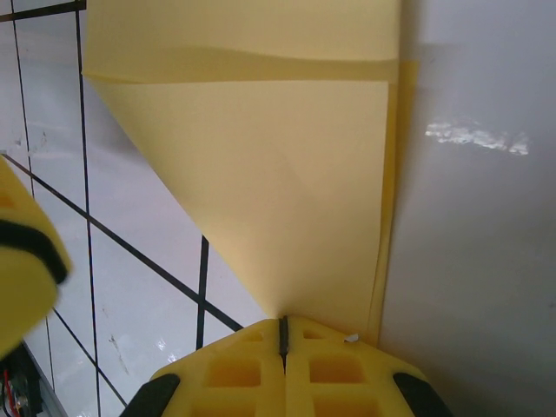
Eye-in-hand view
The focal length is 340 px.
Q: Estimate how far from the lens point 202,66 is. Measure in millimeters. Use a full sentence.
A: Along the camera's viewing axis, point 202,66 is 94 millimeters out.
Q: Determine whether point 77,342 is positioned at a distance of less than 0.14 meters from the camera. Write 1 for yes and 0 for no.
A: 0
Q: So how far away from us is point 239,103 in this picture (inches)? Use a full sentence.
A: The z-distance from the camera to point 239,103 is 3.4 inches.
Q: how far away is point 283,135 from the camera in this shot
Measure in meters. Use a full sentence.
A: Measured from the camera, point 283,135 is 0.078 meters away.
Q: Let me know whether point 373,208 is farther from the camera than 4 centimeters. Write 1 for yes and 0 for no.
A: 1
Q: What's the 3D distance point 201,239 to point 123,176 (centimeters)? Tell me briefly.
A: Straight-line distance, point 201,239 to point 123,176: 5.7 centimeters.
